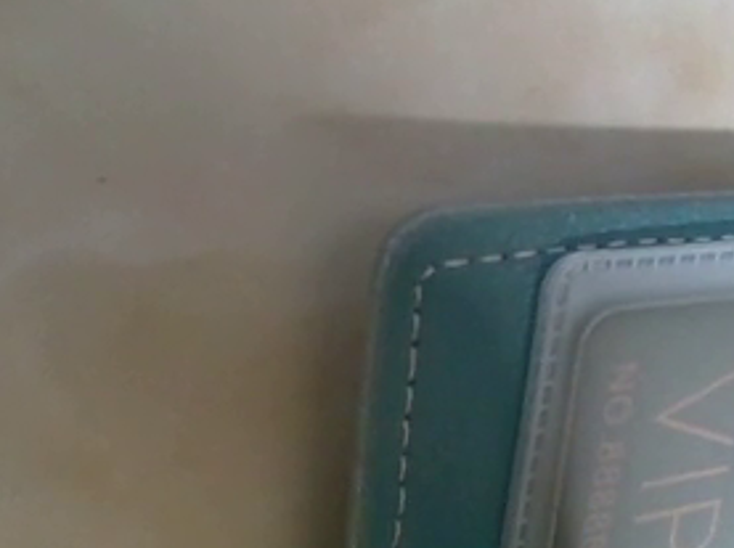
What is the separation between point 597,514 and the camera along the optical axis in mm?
88

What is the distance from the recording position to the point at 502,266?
0.253ft

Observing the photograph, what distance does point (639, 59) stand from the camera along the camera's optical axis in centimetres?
8.6

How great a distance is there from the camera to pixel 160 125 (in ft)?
0.242

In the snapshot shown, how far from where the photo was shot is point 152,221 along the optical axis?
76mm

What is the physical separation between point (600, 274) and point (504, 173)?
0.039 feet

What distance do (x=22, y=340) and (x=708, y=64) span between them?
0.060m

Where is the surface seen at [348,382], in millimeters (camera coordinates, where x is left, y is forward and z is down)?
(1, 86, 9)

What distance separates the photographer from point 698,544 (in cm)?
9.4

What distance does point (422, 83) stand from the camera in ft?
0.262

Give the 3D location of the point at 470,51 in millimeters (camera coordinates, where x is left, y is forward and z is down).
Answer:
(-8, 81, -17)

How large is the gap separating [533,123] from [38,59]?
0.125ft

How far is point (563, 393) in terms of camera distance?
8.2 cm

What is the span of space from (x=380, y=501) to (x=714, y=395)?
0.031 meters

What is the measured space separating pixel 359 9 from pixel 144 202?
2.1 centimetres

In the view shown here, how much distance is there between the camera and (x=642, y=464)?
8.8 centimetres

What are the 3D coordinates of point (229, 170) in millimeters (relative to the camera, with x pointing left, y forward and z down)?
(10, 77, -8)
